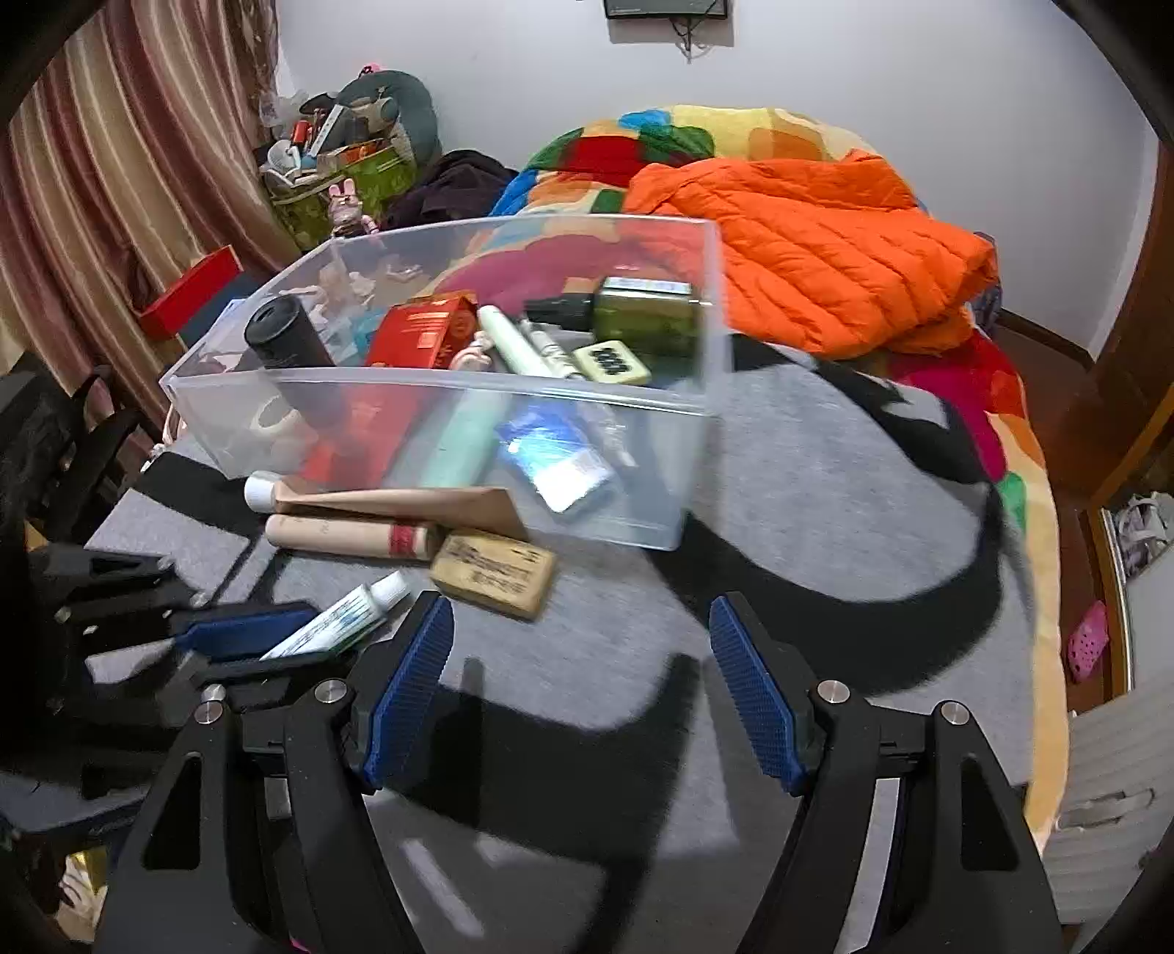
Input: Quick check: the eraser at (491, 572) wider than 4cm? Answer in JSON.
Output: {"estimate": false}
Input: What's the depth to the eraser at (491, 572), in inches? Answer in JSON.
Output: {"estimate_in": 5.9}
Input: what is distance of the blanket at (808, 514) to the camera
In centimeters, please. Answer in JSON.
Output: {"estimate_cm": 16.6}
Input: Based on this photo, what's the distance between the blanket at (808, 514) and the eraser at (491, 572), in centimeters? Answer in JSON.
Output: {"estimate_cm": 12.4}
